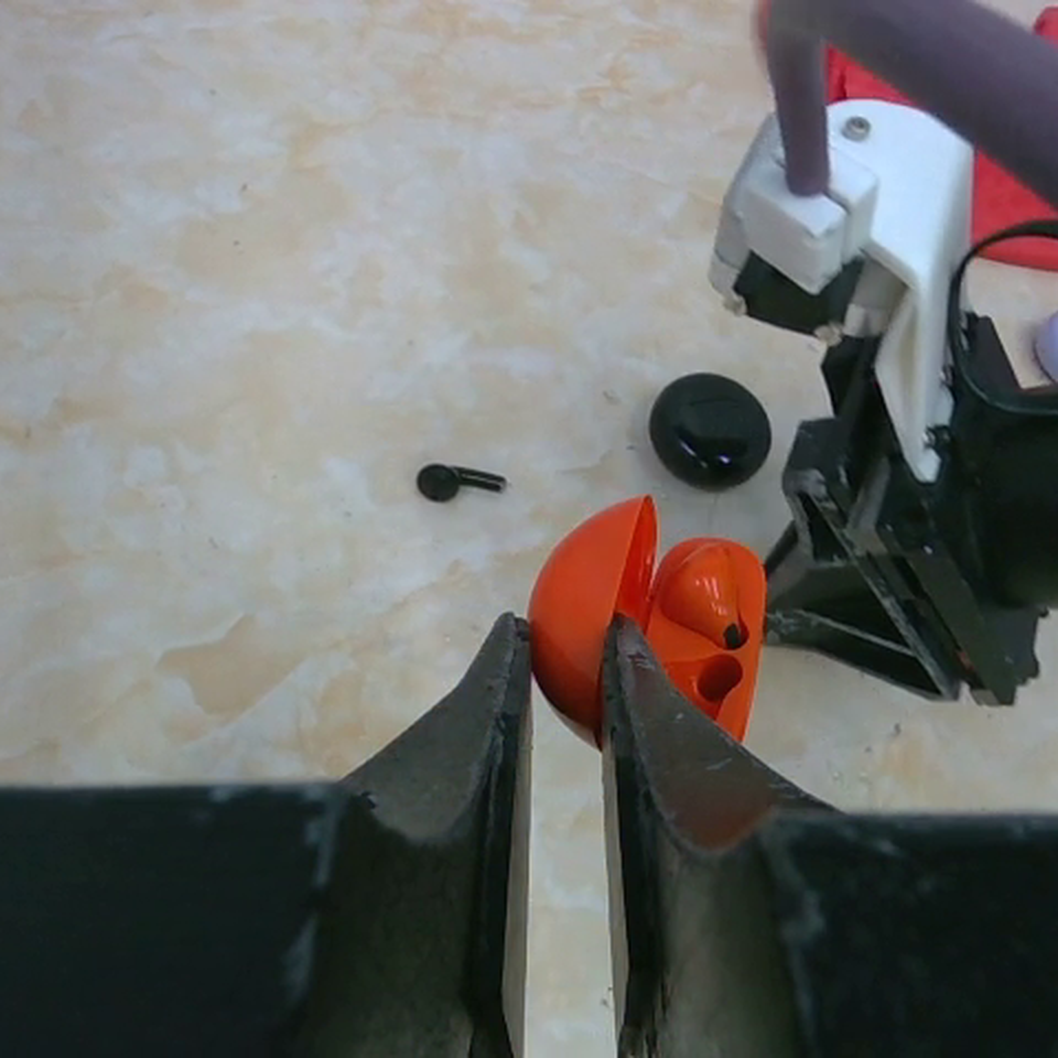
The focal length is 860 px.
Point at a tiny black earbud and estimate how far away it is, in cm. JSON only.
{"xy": [457, 481], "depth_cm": 30.8}
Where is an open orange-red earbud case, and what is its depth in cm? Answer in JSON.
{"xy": [613, 607], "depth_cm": 14.0}
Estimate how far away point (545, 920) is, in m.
0.257
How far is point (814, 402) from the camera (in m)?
0.376
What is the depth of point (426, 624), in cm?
28.9
